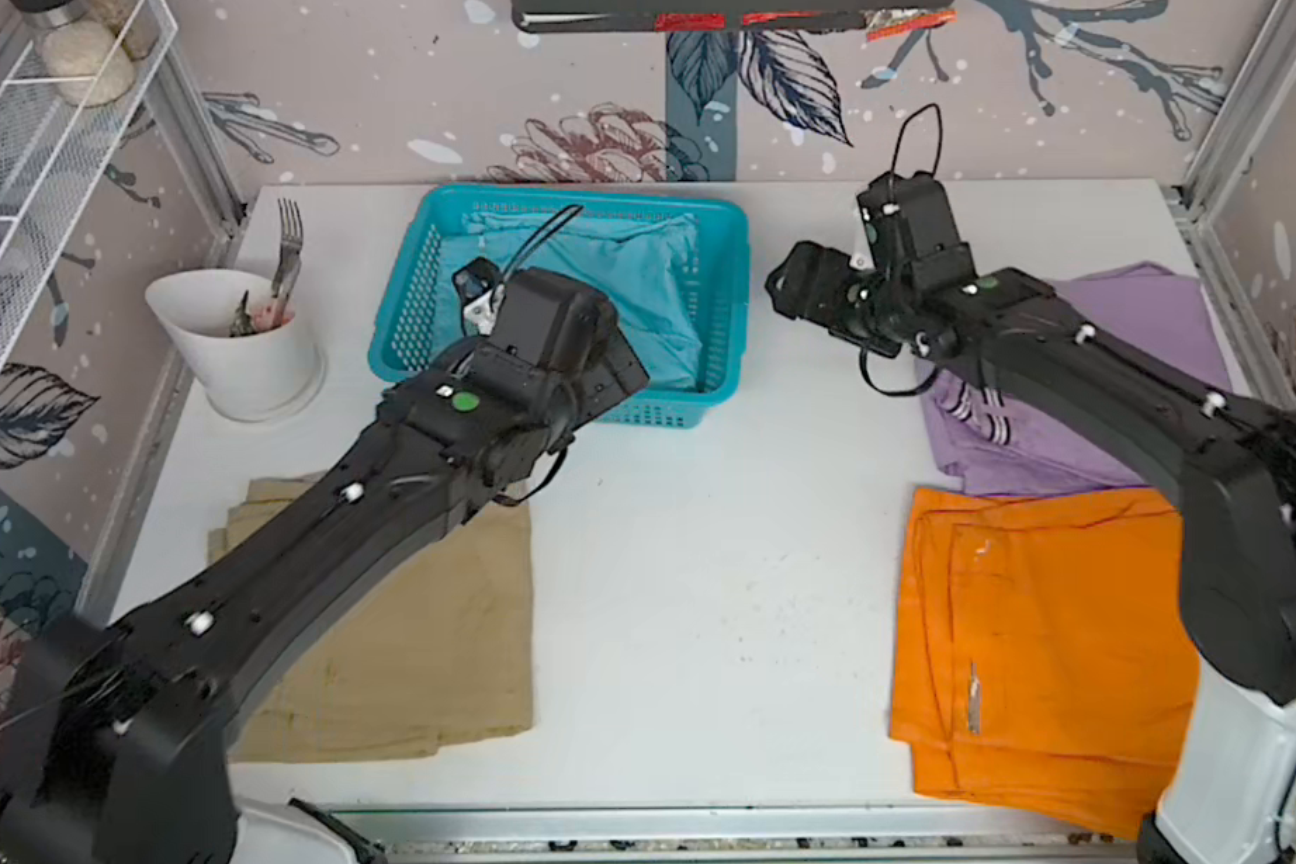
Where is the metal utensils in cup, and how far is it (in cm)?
(274, 309), 102.0 cm
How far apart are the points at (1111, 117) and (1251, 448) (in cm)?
79.8
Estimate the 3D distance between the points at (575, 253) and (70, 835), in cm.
72.4
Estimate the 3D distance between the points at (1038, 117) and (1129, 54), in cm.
11.8
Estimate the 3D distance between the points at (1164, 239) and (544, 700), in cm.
87.8
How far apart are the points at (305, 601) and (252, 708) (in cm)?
12.6
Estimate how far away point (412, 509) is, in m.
0.538
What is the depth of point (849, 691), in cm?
86.6
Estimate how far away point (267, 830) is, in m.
0.543
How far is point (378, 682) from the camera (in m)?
0.845
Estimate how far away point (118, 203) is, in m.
1.075
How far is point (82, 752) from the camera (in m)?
0.453
